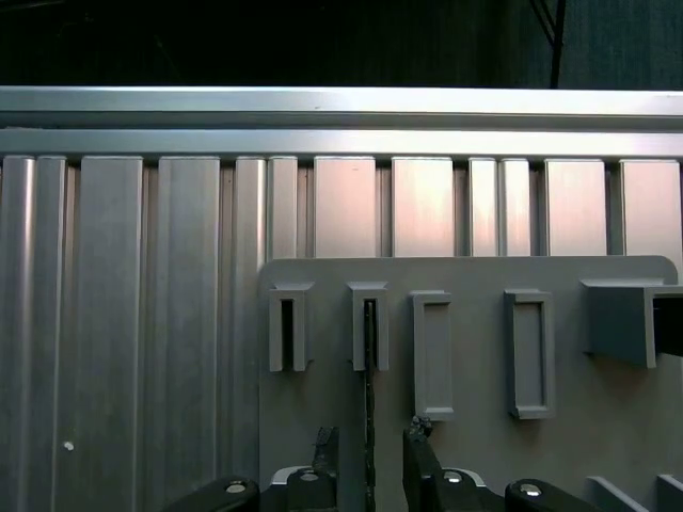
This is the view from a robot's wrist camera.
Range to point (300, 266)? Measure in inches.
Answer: I'd estimate 8.1 in.
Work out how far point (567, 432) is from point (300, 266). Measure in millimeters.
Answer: Straight line: 154 mm.
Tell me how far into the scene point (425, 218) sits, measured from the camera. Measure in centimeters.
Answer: Estimated at 21.4 cm.
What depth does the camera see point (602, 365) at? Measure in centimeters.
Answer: Depth: 20.6 cm.
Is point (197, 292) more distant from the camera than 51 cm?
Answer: nope
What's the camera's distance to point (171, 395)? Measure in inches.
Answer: About 8.2 in from the camera.
